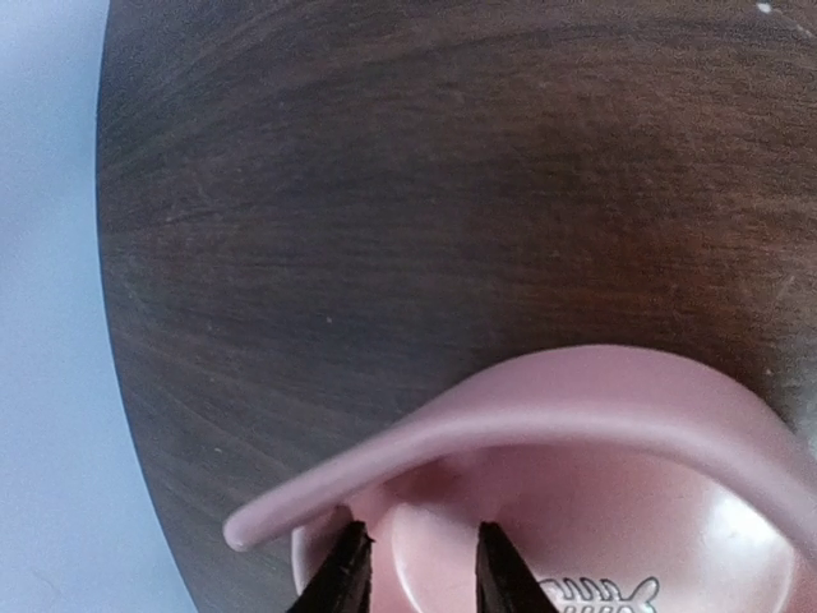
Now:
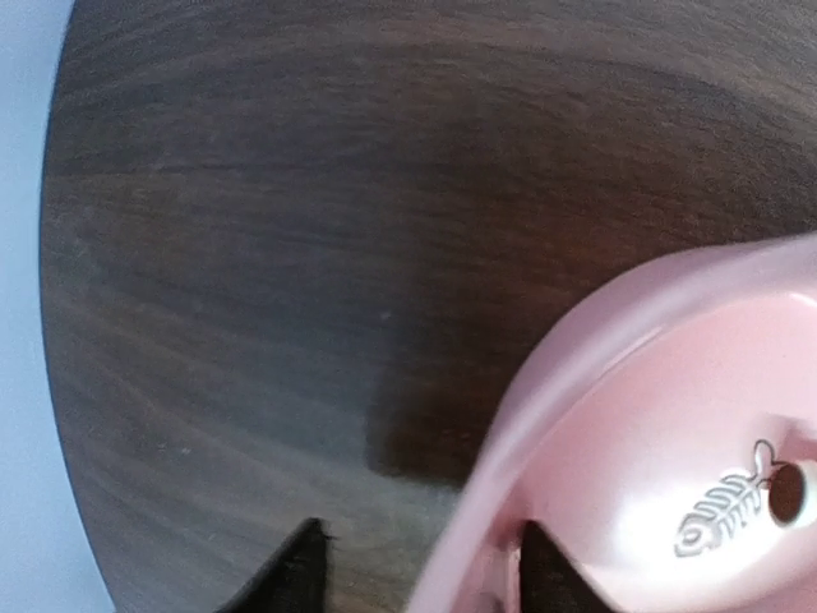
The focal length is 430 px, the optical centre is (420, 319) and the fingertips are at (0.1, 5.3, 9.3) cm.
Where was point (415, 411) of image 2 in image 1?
[362, 402]
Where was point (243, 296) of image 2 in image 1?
[236, 316]
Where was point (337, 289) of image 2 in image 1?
[294, 301]
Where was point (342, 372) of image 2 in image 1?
[308, 372]
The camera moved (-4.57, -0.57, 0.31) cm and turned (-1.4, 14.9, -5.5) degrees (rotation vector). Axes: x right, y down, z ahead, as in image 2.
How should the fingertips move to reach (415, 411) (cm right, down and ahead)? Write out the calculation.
In image 1: (362, 402)
Lens distortion: small
With the camera's turn undone = (362, 402) rotated by (1.4, -14.9, 5.5) degrees = (234, 385)
Shift in x = 234 - 415 = -181 px
Pixels from centre = 234 - 420 = -186 px
Depth = (focal length * move right - pixels from centre * move ahead) / shift = (430 * (-4.57) - (-186) * 0.31) / (-181) = (-1965.1 - (-57.66)) / (-181) = -1907.44 / (-181) = 10.5 cm
Right of the camera = (x - centre x) * depth / focal length = (415 - 420) * 10.5 / 430 = -0.1 cm
Down from the camera = (y - centre y) * depth / focal length = (411 - 319) * 10.5 / 430 = 2.2 cm
Offset = (right, down, depth) - fingertips = (-0.1, 2.2, 10.5) - (0.1, 5.3, 9.3) = (-0.2, -3.1, 1.2) cm
Is that point where the fingertips would close? no
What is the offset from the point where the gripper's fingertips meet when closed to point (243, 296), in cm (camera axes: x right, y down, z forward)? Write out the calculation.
In image 1: (236, 316)
Lens distortion: small
With the camera's turn undone = (236, 316) rotated by (1.4, -14.9, 5.5) degrees = (85, 277)
Shift in x = 85 - 243 = -158 px
Pixels from centre = 85 - 420 = -335 px
Depth = (focal length * move right - pixels from centre * move ahead) / shift = (430 * (-4.57) - (-335) * 0.31) / (-158) = (-1965.1 - (-103.85)) / (-158) = -1861.25 / (-158) = 11.8 cm
Right of the camera ~ -5.2 cm
Down from the camera ~ -0.6 cm
Offset = (right, down, depth) - fingertips = (-5.2, -0.6, 11.8) - (0.1, 5.3, 9.3) = (-5.3, -5.9, 2.5) cm
Is that point where the fingertips would close? no
